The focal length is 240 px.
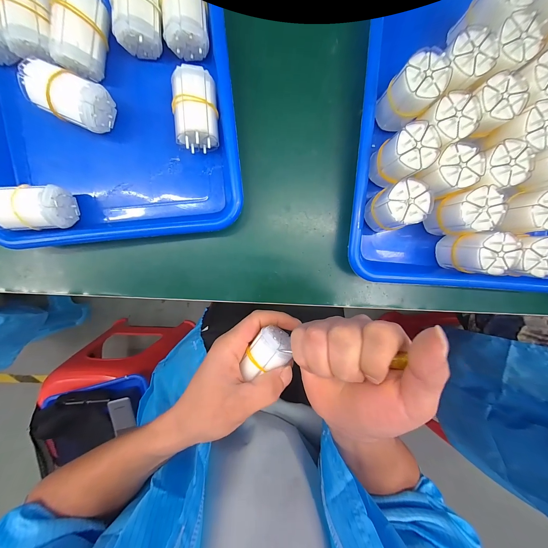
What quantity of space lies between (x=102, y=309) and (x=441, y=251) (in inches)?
44.94

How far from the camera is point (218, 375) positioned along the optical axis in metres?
0.204

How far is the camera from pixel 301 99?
0.250m

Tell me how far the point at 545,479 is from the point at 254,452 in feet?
1.872

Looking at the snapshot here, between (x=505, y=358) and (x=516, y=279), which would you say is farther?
(x=505, y=358)

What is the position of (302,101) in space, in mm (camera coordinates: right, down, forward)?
(31, -183, 250)

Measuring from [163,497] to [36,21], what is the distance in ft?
1.428

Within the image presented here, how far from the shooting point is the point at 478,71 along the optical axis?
0.194 m

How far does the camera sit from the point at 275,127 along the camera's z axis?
0.823 ft

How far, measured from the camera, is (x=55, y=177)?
244mm

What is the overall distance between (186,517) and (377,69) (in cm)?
40.5

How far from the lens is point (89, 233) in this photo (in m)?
0.230

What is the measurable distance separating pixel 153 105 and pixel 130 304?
949 millimetres

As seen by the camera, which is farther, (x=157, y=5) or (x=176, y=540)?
(x=157, y=5)

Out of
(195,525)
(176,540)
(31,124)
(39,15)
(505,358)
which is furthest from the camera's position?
(505,358)

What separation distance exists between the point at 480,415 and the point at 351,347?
1.984ft

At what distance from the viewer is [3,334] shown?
0.599 m

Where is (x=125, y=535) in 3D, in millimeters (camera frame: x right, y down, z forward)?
(-118, 208, 188)

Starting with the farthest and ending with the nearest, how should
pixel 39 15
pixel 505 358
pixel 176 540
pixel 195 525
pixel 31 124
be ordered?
pixel 505 358 → pixel 31 124 → pixel 39 15 → pixel 195 525 → pixel 176 540

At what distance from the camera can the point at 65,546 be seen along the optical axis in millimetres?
214

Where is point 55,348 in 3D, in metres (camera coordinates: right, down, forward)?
(-1.019, 0.346, 1.103)

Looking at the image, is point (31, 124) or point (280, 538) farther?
point (31, 124)

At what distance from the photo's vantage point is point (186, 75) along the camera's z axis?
205 millimetres
